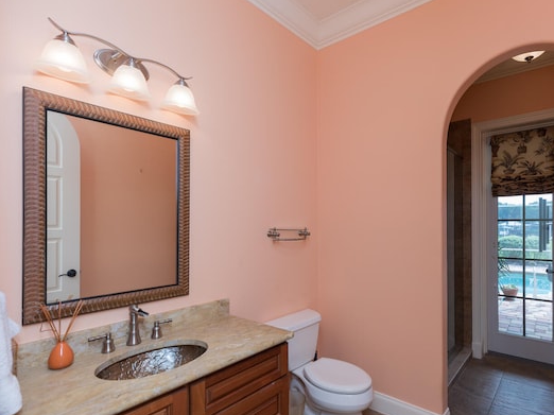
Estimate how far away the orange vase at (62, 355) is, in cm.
118.6
